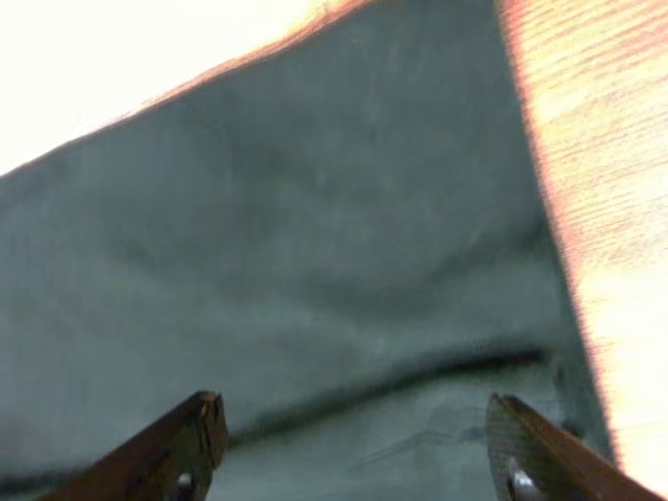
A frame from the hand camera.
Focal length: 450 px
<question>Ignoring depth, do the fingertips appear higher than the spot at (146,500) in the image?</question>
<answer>Yes.</answer>
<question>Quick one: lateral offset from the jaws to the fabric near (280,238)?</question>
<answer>Estimate: 3.4 centimetres left.</answer>
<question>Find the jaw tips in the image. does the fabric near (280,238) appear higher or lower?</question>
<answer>In the image, the fabric near (280,238) appears higher than the jaw tips.</answer>
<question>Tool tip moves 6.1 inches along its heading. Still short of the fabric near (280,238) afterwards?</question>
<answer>No</answer>
